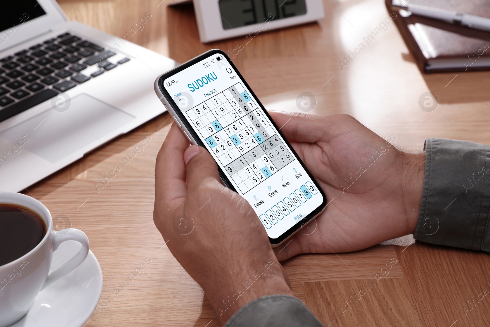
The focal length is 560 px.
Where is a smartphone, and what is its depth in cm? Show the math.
Location: (241, 142)
Endpoints: (181, 65), (309, 231)
Span in pixels = √((309 - 181)² + (231 - 65)²) = 210 px
True span ≈ 14.0 cm
Depth = focal length × true span / span in pixels = 560 × 14.0 / 210 = 37.3 cm
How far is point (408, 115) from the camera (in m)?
0.466
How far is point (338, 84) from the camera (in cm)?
50.2
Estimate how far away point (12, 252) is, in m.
0.298
